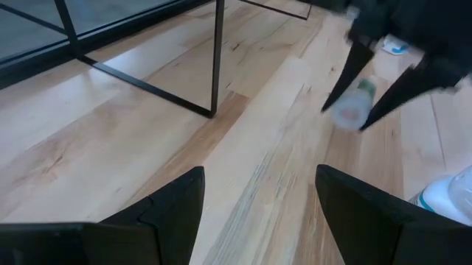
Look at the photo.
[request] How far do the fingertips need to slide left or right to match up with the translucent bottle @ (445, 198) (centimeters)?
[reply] 11.5 cm to the right, roughly.
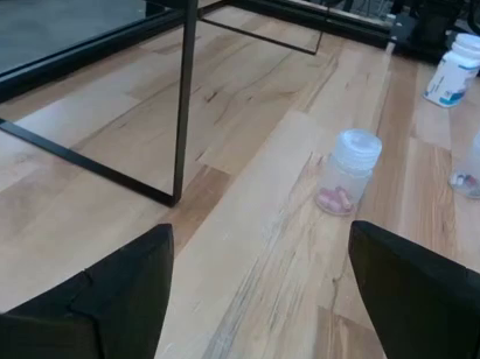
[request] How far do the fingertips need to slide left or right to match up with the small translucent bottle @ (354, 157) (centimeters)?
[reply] 8.0 cm to the right, roughly.
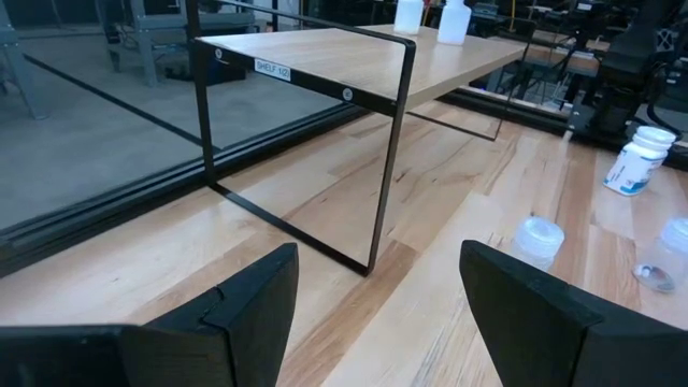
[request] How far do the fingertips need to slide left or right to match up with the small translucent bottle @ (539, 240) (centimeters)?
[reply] 13.5 cm to the right, roughly.
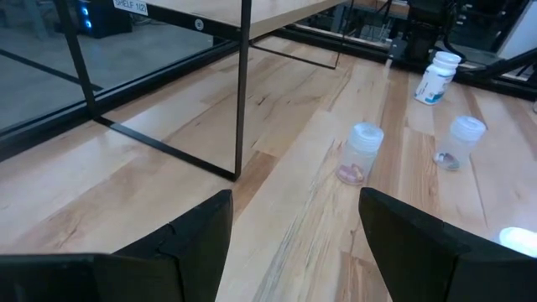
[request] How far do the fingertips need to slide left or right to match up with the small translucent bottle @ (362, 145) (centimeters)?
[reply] 8.0 cm to the right, roughly.
